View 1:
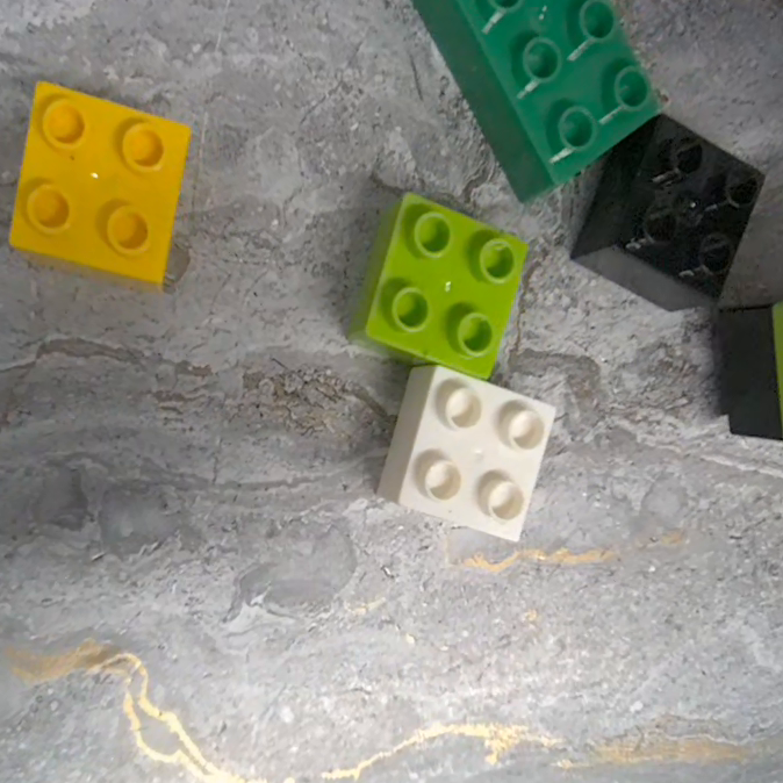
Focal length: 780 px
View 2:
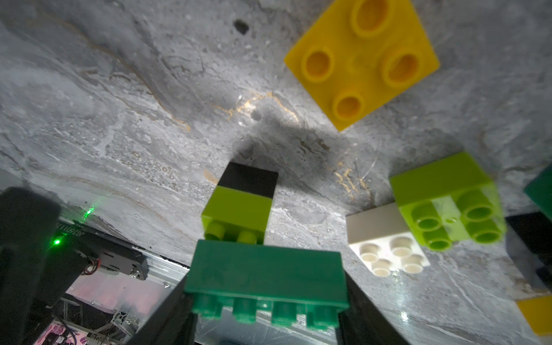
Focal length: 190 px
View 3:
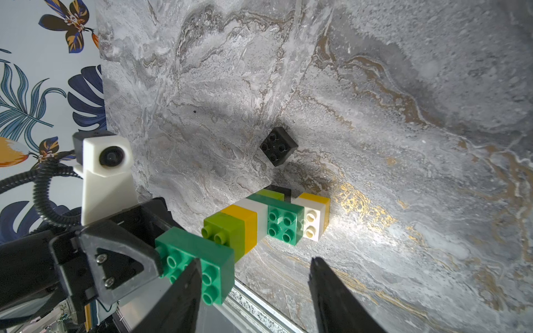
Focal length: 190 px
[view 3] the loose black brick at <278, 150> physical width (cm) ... 3.5
